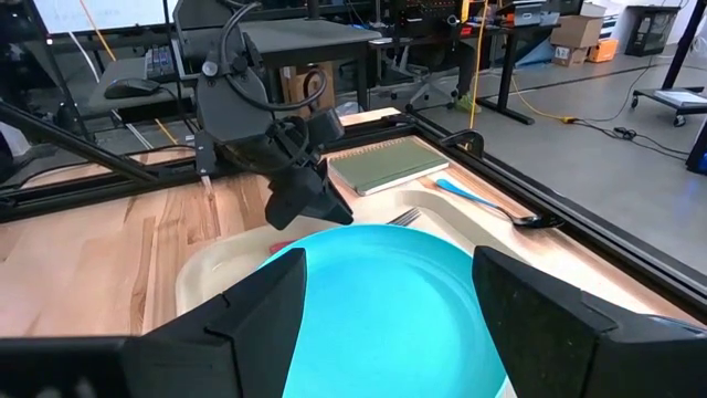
Which sideways nudge to the fork at pixel column 405, row 217 is the risky one with the blue-handled spoon at pixel column 534, row 221 nearby, right or left from the camera's view?
=> right
If the gripper must move toward the fork at pixel column 405, row 217, should it shift right or left in the camera image?
=> right
